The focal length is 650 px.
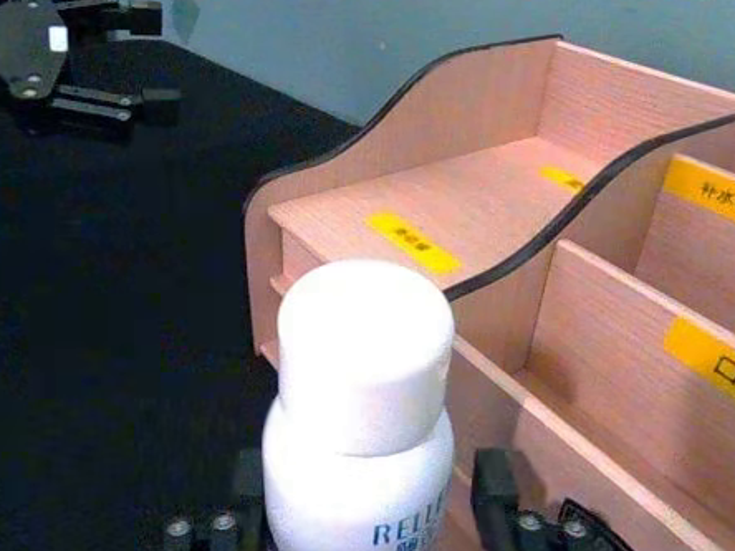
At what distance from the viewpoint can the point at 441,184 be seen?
12.42 inches

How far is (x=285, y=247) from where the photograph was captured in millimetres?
297

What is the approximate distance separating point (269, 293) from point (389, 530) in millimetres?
189

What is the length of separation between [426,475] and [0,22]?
310 millimetres

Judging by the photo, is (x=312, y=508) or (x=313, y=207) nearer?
(x=312, y=508)

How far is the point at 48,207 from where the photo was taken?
17.64 inches

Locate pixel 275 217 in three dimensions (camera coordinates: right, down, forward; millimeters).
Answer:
(-40, -26, 285)

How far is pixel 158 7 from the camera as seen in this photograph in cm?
35.9

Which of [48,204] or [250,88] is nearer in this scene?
[48,204]

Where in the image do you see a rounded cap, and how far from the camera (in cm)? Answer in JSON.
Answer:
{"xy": [363, 335], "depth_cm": 12.3}

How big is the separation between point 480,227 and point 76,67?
2.004 feet

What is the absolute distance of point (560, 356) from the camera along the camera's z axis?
9.81 inches

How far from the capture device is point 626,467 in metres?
0.228

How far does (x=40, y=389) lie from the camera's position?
0.305 m

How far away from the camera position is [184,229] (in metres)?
0.434

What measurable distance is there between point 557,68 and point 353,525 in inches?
11.29

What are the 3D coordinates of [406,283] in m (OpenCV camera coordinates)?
(0.009, 0.002, 0.146)

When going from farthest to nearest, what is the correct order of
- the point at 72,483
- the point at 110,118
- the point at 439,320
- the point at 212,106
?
1. the point at 212,106
2. the point at 110,118
3. the point at 72,483
4. the point at 439,320
